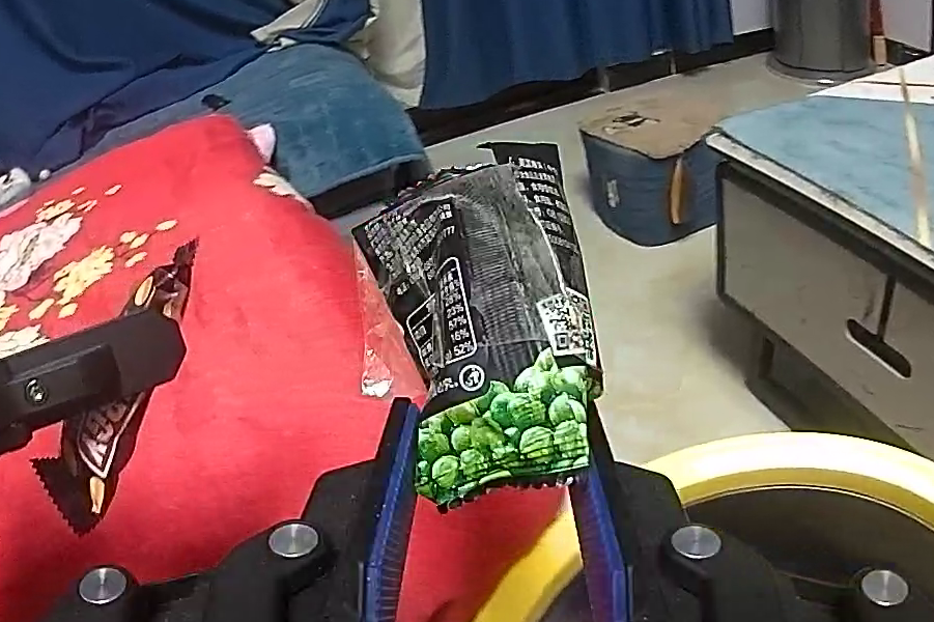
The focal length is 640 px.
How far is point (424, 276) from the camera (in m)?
0.124
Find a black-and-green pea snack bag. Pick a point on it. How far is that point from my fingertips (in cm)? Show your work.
Where the fingertips would meet: pixel (499, 439), depth ≈ 12.9 cm
Black-and-green pea snack bag: pixel (478, 262), depth ≈ 11.6 cm
Ahead = object depth - fingertip depth = 11.6 - 12.9 = -1.3 cm
Right of the fingertips ≈ -0.4 cm
Down from the fingertips ≈ -3.7 cm
Distance = √(ahead² + right² + down²) = √((-1.3)² + (-0.4)² + (-3.7)²) = 3.9 cm
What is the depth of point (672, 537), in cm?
7.8
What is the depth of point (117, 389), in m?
0.129
